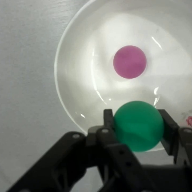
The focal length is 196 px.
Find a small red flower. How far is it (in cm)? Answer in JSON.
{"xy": [190, 120], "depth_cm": 22.1}
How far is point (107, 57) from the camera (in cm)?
25.0
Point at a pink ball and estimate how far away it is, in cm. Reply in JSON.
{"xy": [129, 61], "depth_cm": 22.7}
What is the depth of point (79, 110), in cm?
23.7
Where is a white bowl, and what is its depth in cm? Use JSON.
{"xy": [174, 58], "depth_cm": 24.0}
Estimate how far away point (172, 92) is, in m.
0.253
